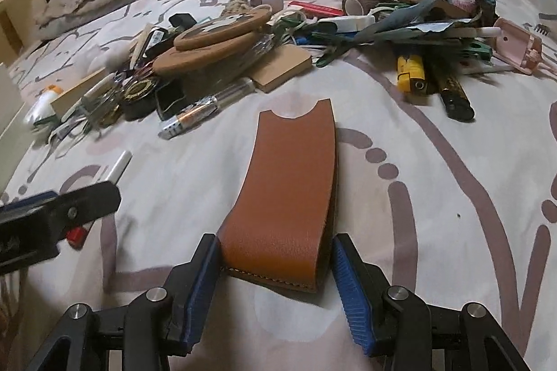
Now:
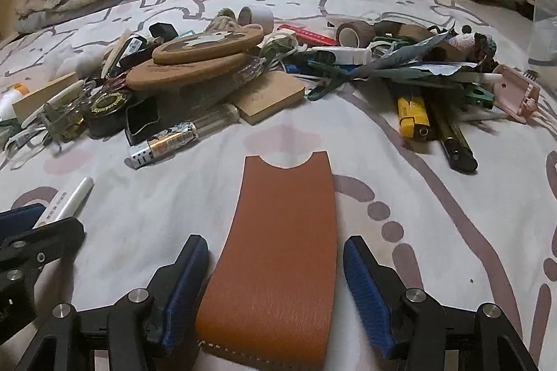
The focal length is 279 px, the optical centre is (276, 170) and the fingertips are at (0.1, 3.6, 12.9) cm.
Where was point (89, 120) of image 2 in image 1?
[124, 106]
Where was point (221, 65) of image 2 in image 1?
[234, 45]
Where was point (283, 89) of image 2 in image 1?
[292, 59]
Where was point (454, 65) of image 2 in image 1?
[447, 22]
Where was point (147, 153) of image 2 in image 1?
[176, 125]
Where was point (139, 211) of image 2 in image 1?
[171, 173]
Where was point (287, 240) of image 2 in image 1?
[290, 179]
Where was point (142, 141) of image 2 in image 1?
[172, 115]
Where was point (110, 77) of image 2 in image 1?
[138, 67]
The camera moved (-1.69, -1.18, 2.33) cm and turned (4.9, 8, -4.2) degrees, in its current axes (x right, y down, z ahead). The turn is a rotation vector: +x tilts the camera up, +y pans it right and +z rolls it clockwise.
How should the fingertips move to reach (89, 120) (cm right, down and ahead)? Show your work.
In image 1: (124, 106)
Lens distortion: too large to triangulate
Estimated depth ≈ 18.1 cm
Right of the camera ≈ -14.7 cm
Down from the camera ≈ -3.9 cm
Offset = (right, down, depth) − fingertips = (-14.7, -3.9, 18.1) − (0.1, 3.6, 12.9) = (-14.8, -7.5, 5.2) cm
Between the fingers? no
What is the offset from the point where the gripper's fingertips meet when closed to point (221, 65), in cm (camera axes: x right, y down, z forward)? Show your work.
In image 1: (234, 45)
Lens distortion: small
Corrected for the turn = (234, 45) rotated by (-4.9, -8, 4.2) degrees = (204, 65)
Parallax in x = 204 − 221 = -17 px
Pixels from centre = 204 − 276 = -72 px
Depth = (focal length × move right − pixels from centre × move ahead) ÷ parallax = (279 × (-1.69) − (-72) × 2.33) ÷ (-17) = (-471.51 − (-167.76)) ÷ (-17) = -303.75 ÷ (-17) = 17.9 cm
Right of the camera ≈ -3.7 cm
Down from the camera ≈ -7.2 cm
Offset = (right, down, depth) − fingertips = (-3.7, -7.2, 17.9) − (0.1, 3.6, 12.9) = (-3.8, -10.8, 5.0) cm
Between the fingers? no
